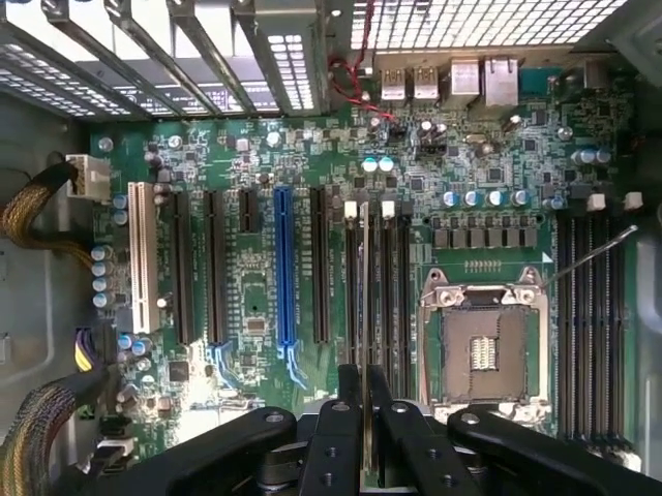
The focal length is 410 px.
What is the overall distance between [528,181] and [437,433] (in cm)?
18.4

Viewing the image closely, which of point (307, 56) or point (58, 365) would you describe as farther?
point (58, 365)

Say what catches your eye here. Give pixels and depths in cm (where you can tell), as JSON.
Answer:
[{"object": "open CPU socket", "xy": [481, 347], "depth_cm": 23.8}, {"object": "ram", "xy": [365, 309]}]

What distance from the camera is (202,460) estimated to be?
3.19 inches

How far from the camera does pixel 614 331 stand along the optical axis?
9.17 inches

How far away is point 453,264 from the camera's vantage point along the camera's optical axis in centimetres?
23.7

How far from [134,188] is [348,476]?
0.20 metres

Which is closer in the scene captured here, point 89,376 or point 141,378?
point 89,376

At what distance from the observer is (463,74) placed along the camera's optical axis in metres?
0.21

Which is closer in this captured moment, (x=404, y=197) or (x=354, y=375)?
(x=354, y=375)

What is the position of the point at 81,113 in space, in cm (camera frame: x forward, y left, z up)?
(22.2, 13.7, 7.7)

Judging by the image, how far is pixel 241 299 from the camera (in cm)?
24.1

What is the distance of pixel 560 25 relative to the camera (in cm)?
17.8

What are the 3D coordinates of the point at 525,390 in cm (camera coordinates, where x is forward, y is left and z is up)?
(23.8, -11.5, -8.1)

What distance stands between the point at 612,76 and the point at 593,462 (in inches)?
9.20

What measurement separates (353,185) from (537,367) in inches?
6.02

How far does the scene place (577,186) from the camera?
9.09 inches

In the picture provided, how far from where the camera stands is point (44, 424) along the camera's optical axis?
0.542ft
